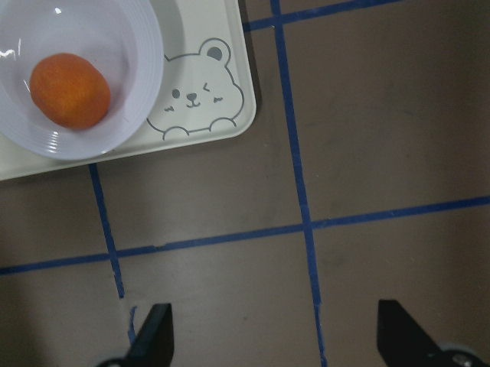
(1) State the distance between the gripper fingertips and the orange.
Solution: approx. 12.0 inches
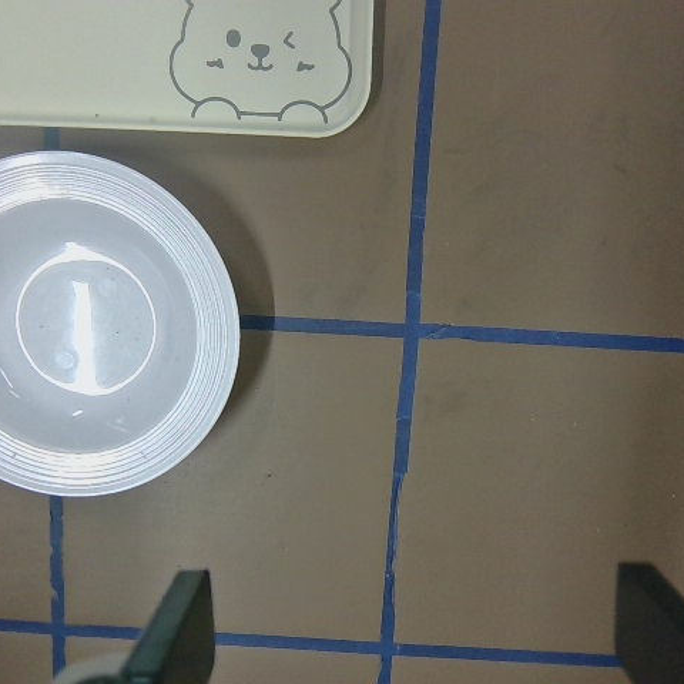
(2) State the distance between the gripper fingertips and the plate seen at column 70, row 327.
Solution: approx. 14.3 inches
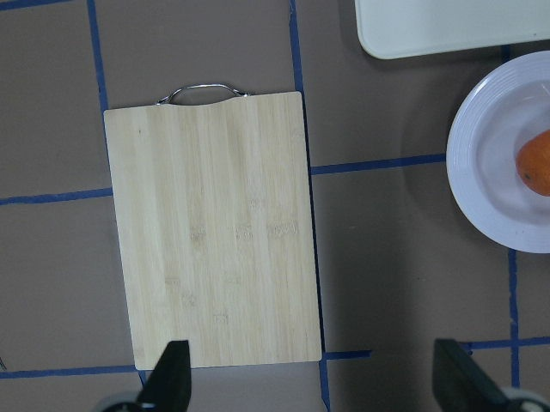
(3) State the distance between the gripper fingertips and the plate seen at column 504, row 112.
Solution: approx. 16.4 inches
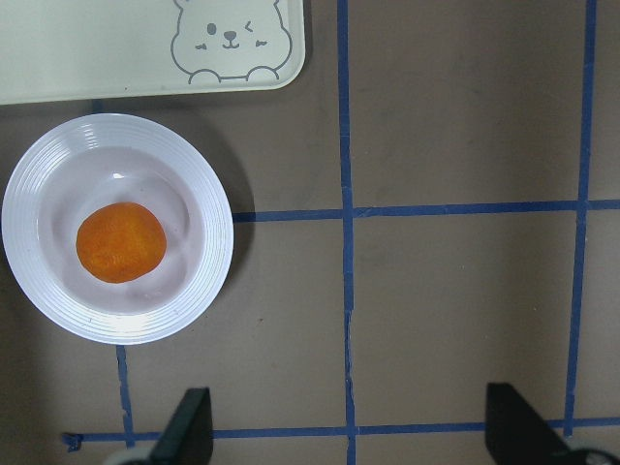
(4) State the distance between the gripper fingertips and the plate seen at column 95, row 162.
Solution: approx. 14.6 inches
